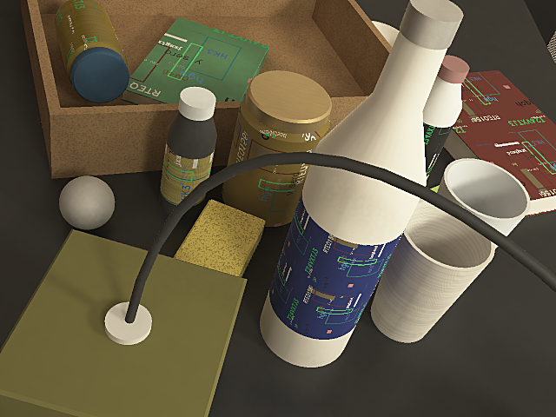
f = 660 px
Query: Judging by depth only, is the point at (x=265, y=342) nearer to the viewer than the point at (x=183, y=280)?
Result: No
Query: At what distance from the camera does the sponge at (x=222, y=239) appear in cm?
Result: 57.2 cm
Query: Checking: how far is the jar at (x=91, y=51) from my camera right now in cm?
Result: 64.3 cm
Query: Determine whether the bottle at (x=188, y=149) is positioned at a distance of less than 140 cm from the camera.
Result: Yes
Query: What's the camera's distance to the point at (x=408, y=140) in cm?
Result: 39.7 cm
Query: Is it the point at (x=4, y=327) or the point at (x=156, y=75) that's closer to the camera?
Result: The point at (x=4, y=327)
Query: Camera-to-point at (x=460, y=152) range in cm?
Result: 77.4 cm
